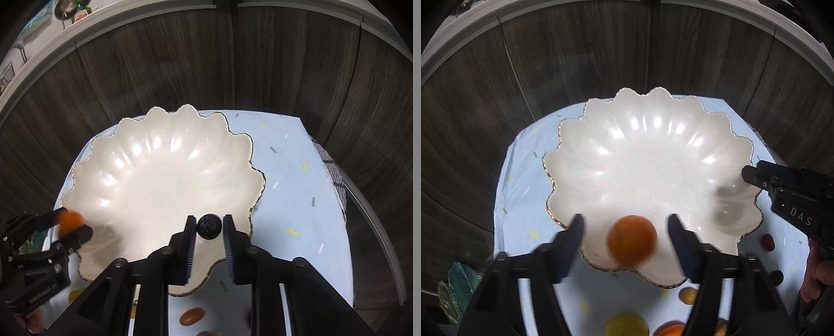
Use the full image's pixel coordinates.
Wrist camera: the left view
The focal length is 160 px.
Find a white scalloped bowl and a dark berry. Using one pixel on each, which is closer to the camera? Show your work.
White scalloped bowl: at (159, 181), depth ≈ 24.2 cm
Dark berry: at (209, 225), depth ≈ 11.4 cm
Comparison: 11.4 < 24.2
Closer: dark berry
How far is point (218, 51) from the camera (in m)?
0.387
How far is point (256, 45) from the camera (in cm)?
30.7
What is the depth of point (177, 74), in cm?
39.5
